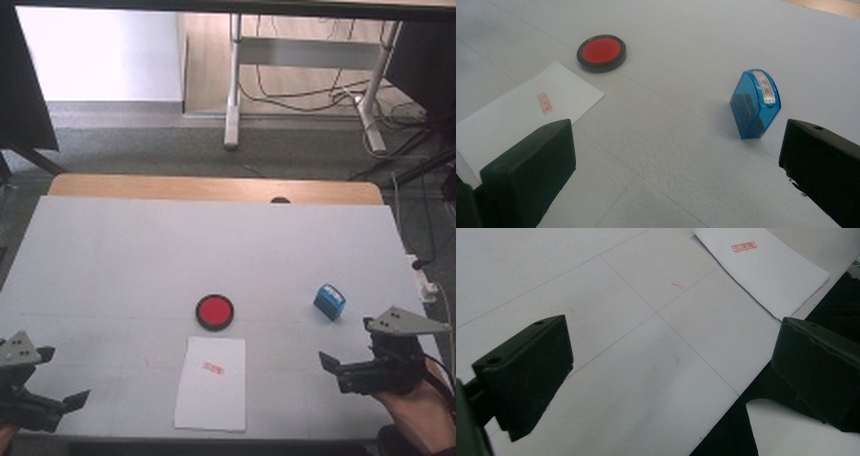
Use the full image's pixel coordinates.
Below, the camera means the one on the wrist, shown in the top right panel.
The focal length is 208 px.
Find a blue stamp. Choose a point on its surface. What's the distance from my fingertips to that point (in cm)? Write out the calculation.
Where the fingertips would meet: at (674, 126), depth ≈ 11.2 cm
Blue stamp: at (756, 102), depth ≈ 18.2 cm
Ahead = object depth − fingertip depth = 18.2 − 11.2 = 7.0 cm
Right of the fingertips ≈ 7.8 cm
Down from the fingertips ≈ -1.6 cm
Distance = √(ahead² + right² + down²) = √(7.0² + 7.8² + (-1.6)²) = 10.6 cm
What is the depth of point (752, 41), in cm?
30.5
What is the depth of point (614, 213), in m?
0.18
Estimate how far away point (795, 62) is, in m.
0.28
